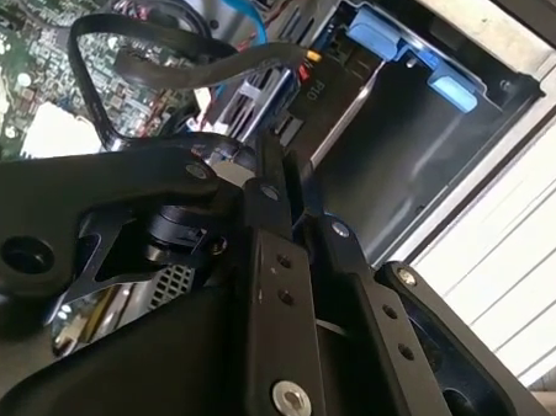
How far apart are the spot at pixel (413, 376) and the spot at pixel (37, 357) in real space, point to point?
57 millimeters.
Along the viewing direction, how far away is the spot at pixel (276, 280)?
90 millimeters.
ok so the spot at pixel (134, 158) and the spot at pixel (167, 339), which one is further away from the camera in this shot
The spot at pixel (134, 158).
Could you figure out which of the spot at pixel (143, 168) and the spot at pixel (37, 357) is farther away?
The spot at pixel (143, 168).
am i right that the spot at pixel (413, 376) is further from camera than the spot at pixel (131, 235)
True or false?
False.
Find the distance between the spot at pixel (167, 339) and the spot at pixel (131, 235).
36 millimeters.
